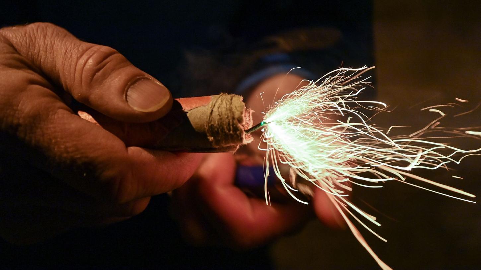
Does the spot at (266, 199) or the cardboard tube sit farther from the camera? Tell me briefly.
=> The spot at (266, 199) is farther.
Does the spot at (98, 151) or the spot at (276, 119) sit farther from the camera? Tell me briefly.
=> The spot at (276, 119) is farther.
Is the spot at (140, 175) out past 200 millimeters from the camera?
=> No
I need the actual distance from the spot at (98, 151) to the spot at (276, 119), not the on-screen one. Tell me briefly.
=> I get 76 millimeters.
